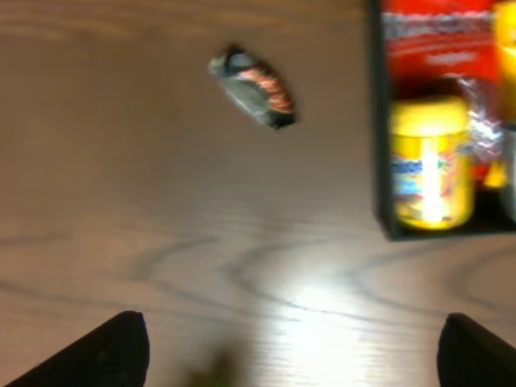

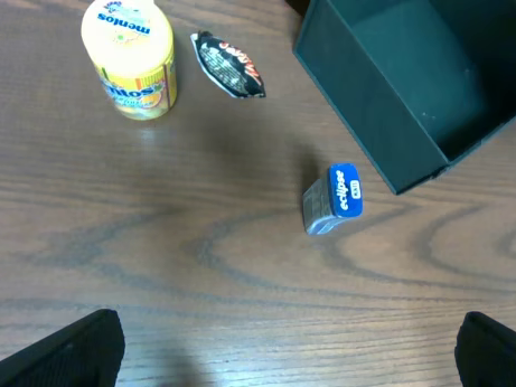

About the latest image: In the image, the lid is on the left.
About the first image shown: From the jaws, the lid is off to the right as seen in the photo.
